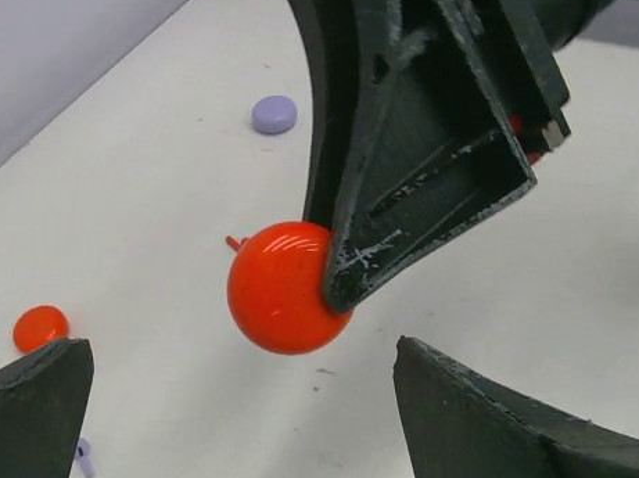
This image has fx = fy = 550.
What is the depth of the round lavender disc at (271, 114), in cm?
59.8
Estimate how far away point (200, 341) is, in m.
0.46
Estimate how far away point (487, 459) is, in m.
0.09
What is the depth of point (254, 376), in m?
0.44
